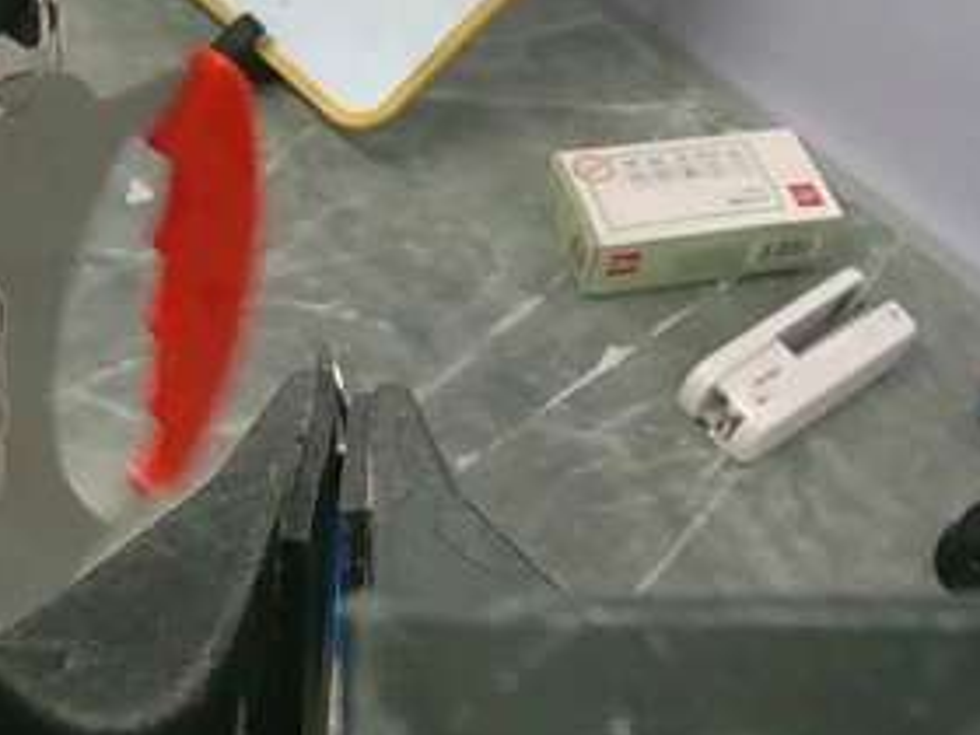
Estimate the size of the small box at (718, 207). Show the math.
Physical span ≈ 11.5 cm
Endpoints: (559, 225), (830, 196)
Span in the image = √((830 - 559)² + (225 - 196)²) = 273 px
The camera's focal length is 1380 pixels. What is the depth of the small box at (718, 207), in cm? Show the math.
Depth = focal length × physical span / span in the image = 1380 × 11.5 / 273 = 58.1 cm
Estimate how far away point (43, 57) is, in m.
0.20
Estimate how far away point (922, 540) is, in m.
0.51
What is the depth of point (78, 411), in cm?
50.0
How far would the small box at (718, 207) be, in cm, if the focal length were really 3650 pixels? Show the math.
Depth = focal length × physical span / span in the image = 3650 × 11.5 / 273 = 153.8 cm
